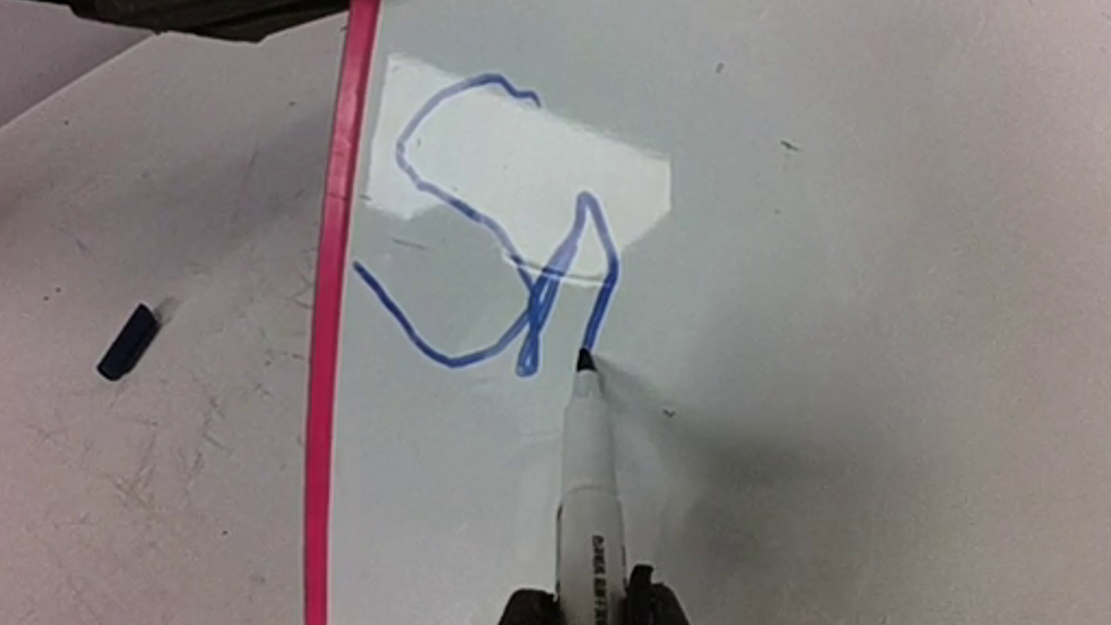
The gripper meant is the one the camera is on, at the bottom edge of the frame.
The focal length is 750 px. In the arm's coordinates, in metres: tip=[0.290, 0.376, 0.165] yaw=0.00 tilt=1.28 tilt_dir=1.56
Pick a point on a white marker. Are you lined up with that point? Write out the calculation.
White marker: pixel (587, 482)
Where the gripper would land if it went straight down: (603, 618)
Gap right in the image ≈ -0.002 m
Gap up in the image ≈ 0.023 m
Image right, in the arm's axes = (cos(yaw), sin(yaw)) = (cos(0.00), sin(0.00)) = (1.000, 0.000)
Image up, in the arm's axes = (-sin(yaw), cos(yaw)) = (0.000, 1.000)
Move = gap right · image right + gap up · image up = -0.002 · (1.000, 0.000) + 0.023 · (0.000, 1.000) = (-0.002, 0.023) m
New position = tip + move = (0.290, 0.376) + (-0.002, 0.023) = (0.288, 0.399) m
Distance to move = √((-0.002)² + 0.023²) = 0.023 m
Lined up (within 0.02 m)? 0.023 ≥ 0.02, so no
